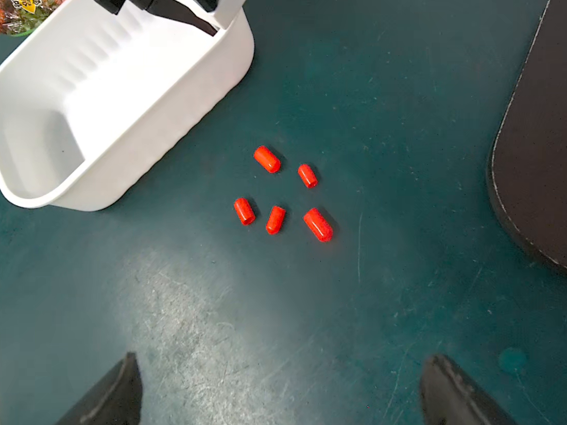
From the end effector fingertips to the white storage box at x=106, y=86 it is 37 cm.
